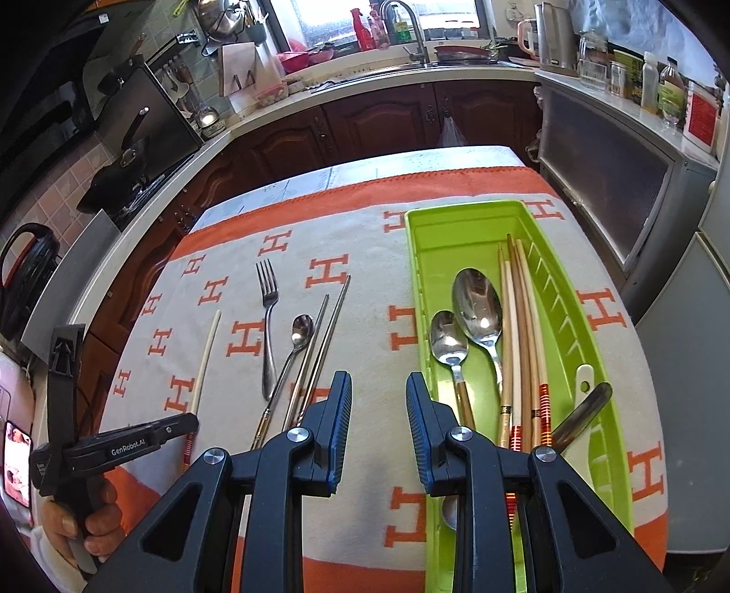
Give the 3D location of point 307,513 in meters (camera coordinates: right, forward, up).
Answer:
(-0.050, 0.159, -0.144)

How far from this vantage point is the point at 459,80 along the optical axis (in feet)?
2.049

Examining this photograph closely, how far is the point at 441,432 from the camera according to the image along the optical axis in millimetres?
81

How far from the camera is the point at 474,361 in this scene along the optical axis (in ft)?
0.652

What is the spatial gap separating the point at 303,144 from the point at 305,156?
48mm

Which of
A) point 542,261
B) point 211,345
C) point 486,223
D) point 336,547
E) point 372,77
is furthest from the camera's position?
point 372,77

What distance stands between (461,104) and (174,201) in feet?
2.974

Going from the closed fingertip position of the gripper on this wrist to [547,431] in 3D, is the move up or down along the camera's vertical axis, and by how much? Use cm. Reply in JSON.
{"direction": "down", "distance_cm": 3.5}

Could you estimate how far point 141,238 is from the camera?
456 millimetres

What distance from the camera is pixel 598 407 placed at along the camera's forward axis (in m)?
0.116

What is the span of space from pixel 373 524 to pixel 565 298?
0.683 feet

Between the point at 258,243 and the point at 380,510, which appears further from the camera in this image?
the point at 258,243

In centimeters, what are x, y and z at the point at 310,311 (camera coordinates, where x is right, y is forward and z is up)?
(-6.6, 26.9, 0.2)

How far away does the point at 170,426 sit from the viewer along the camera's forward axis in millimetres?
179

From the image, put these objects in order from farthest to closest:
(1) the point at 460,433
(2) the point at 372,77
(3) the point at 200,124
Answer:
(3) the point at 200,124, (2) the point at 372,77, (1) the point at 460,433

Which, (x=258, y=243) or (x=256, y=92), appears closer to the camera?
(x=258, y=243)

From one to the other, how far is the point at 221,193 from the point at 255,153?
22.5cm

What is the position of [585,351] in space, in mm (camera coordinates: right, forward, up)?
(137, 147, -25)

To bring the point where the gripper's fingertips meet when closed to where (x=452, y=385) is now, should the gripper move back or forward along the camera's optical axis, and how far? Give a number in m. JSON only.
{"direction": "forward", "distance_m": 0.063}

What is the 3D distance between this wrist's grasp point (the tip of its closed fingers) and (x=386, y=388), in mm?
80

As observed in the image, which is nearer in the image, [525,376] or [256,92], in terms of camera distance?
[525,376]

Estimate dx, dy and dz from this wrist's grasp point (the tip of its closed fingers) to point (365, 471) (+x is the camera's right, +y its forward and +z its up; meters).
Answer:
(-0.009, 0.043, -0.073)

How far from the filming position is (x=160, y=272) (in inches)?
20.90

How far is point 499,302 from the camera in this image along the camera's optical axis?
20.6 cm

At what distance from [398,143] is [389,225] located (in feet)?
2.305

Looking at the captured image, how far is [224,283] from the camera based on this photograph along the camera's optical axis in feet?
1.100
